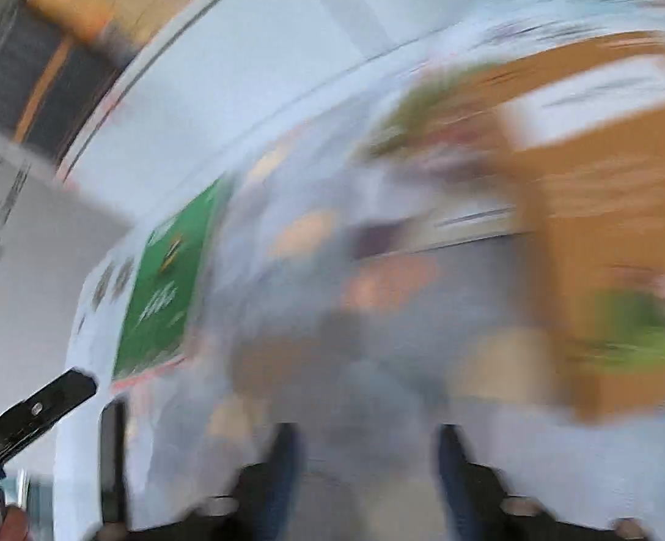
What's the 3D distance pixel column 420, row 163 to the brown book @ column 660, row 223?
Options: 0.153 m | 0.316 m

0.153 m

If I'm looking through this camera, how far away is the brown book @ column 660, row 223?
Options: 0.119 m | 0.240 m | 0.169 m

0.119 m

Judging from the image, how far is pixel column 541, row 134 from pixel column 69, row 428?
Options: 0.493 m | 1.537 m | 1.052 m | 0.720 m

0.720 m

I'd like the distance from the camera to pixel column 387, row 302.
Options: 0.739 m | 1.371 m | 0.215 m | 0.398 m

0.215 m

